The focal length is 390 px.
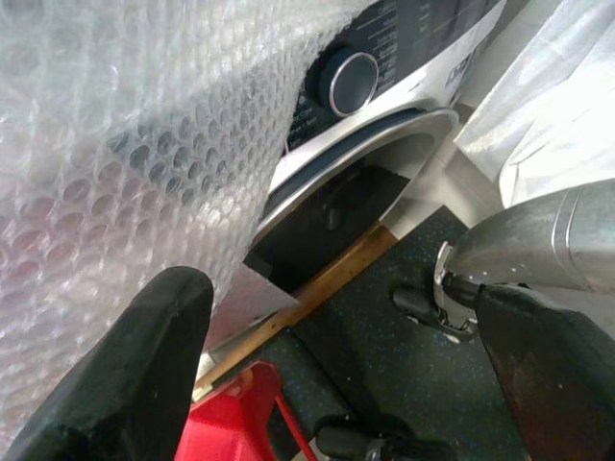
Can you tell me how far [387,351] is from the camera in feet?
2.57

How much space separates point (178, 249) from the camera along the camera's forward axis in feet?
0.52

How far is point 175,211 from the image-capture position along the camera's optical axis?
149 mm

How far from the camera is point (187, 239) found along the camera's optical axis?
6.43 inches

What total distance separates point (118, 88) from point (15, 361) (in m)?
0.09

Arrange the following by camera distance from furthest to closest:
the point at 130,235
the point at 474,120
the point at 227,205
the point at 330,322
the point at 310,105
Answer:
the point at 330,322 > the point at 474,120 > the point at 310,105 > the point at 227,205 > the point at 130,235

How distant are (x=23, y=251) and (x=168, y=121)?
0.193 ft

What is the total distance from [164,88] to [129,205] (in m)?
0.04

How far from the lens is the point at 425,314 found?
77.4 cm

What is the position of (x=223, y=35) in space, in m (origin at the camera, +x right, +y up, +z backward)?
(-0.031, 0.069, -0.139)

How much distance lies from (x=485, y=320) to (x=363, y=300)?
736 mm

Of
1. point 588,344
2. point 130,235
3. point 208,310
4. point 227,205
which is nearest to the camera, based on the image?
point 588,344

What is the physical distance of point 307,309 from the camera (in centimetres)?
81.5

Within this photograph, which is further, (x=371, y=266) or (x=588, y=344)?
(x=371, y=266)

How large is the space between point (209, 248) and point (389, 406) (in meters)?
0.69

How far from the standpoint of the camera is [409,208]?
90.1 centimetres

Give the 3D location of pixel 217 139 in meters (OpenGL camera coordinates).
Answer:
(-0.039, 0.038, -0.163)

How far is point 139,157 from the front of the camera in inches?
4.92

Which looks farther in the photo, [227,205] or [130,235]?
[227,205]

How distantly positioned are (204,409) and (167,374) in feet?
1.01

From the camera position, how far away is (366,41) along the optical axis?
0.31 m

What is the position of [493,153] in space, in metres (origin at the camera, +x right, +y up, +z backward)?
(0.277, 0.116, -0.588)
